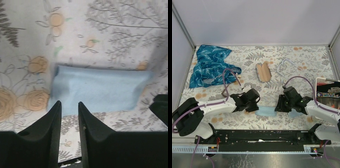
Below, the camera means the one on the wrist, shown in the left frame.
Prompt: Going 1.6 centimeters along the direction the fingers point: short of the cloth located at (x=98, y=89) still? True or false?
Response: True.

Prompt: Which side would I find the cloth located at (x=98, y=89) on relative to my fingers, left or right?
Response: Right.

